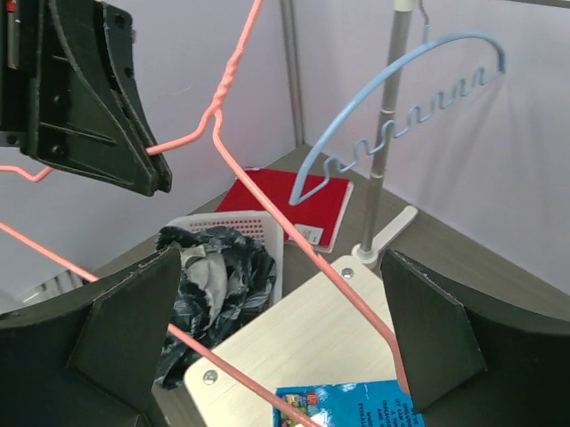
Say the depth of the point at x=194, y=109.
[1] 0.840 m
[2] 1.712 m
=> [1] 0.840 m
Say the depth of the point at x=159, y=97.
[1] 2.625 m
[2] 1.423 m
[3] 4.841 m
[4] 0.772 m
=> [4] 0.772 m
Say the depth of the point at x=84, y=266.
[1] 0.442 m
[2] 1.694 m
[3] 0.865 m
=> [3] 0.865 m
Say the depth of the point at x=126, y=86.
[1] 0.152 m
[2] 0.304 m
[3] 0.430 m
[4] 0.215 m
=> [4] 0.215 m
